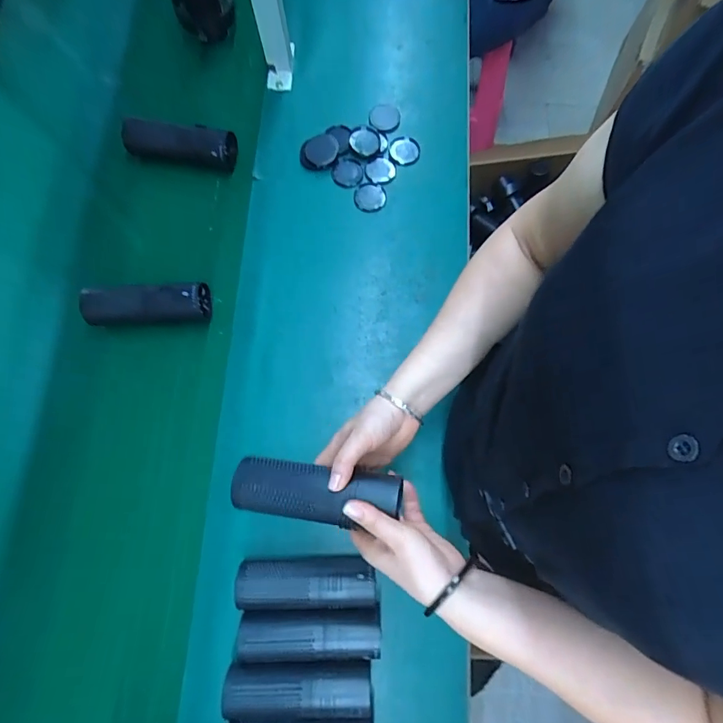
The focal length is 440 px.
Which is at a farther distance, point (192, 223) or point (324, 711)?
point (192, 223)

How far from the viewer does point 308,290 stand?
679mm

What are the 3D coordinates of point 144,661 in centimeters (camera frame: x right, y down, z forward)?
(-28.7, 39.9, 58.3)

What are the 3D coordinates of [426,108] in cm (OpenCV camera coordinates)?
(11.5, -43.6, 76.4)

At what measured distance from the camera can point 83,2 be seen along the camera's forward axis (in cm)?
90.4

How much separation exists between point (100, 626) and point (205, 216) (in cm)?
104.6

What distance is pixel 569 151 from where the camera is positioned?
3.569 feet

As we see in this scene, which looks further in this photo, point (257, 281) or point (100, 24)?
point (100, 24)

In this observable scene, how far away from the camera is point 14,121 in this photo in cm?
97.5

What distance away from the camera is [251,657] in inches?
19.18

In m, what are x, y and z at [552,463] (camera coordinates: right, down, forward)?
(0.111, 0.059, 0.245)

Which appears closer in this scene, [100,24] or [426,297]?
[426,297]

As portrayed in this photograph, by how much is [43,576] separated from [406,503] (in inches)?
20.30

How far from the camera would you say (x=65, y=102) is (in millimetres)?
1115

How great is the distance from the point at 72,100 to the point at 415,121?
902 millimetres

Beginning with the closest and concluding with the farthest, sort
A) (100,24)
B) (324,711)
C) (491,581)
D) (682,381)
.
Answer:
(682,381) → (491,581) → (324,711) → (100,24)

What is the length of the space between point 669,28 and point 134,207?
149.8 cm

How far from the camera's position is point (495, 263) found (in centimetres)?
41.0

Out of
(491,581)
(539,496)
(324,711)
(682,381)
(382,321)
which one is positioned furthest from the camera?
(382,321)

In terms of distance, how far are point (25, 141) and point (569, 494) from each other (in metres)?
1.30

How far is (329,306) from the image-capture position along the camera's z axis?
0.66 metres

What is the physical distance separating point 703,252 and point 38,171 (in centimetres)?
137.5

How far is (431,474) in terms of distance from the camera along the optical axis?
58.3 centimetres
